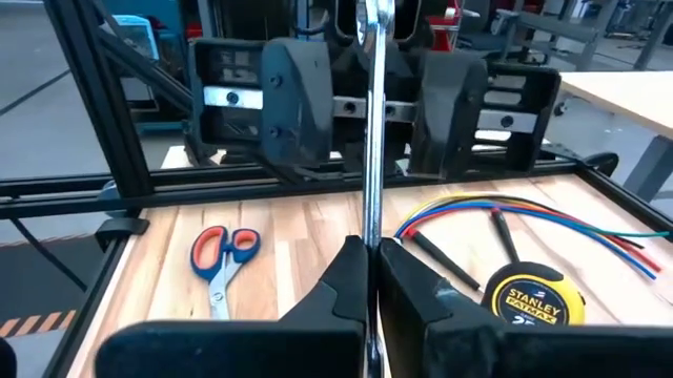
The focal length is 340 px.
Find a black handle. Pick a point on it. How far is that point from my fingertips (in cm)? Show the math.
Where the fingertips would meet: at (371, 248), depth ≈ 10.9 cm
Black handle: at (422, 240), depth ≈ 43.3 cm
Ahead = object depth − fingertip depth = 43.3 − 10.9 = 32.4 cm
Right of the fingertips ≈ 9.5 cm
Down from the fingertips ≈ 4.6 cm
Straight-line distance = √(ahead² + right² + down²) = √(32.4² + 9.5² + 4.6²) = 34.1 cm
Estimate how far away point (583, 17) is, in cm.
295.9
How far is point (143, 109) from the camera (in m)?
2.256
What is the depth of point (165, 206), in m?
0.484
